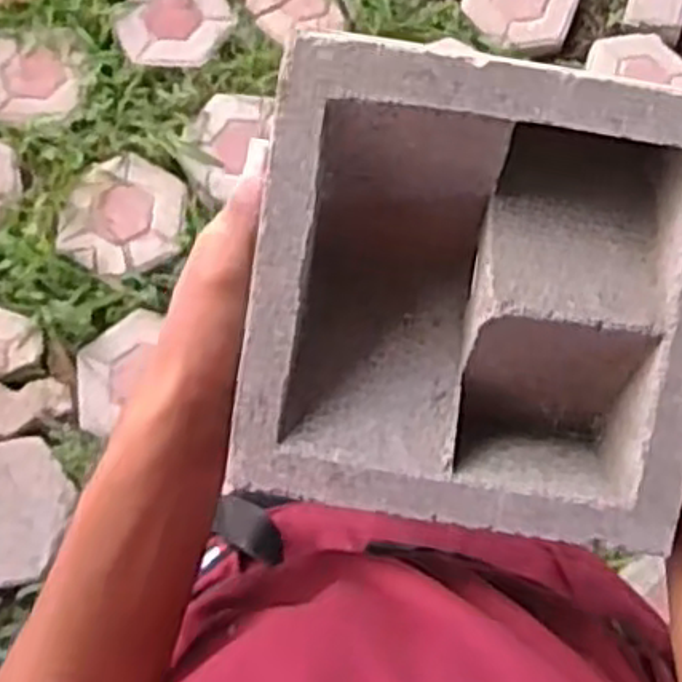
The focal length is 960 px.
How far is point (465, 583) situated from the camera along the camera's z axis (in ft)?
1.51

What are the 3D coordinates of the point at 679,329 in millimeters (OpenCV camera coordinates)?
(142, -5, 397)

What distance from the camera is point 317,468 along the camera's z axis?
0.43m

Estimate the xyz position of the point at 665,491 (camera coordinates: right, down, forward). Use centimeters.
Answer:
(14.1, 6.4, 42.0)

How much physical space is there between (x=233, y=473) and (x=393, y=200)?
0.458 ft

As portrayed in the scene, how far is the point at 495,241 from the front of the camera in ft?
1.35

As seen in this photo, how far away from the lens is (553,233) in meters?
0.41

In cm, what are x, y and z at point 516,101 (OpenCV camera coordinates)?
(7.1, -9.7, 37.4)

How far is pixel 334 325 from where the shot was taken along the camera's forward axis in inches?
17.58

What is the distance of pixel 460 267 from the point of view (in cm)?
45.2

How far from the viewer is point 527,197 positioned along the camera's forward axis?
16.55 inches

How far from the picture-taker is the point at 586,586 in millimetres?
562

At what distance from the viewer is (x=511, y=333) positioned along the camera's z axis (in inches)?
16.32

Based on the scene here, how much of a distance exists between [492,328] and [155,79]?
4.466 ft
